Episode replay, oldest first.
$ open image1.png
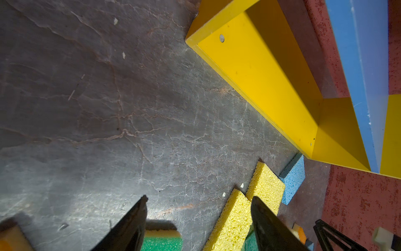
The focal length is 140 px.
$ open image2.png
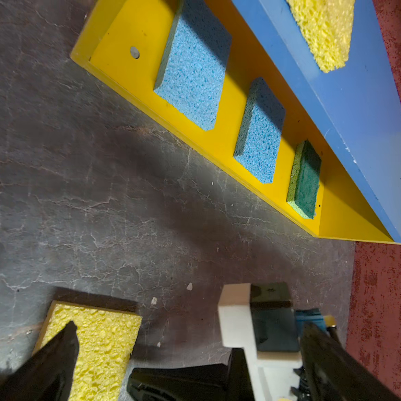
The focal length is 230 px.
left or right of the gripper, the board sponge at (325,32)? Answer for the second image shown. right
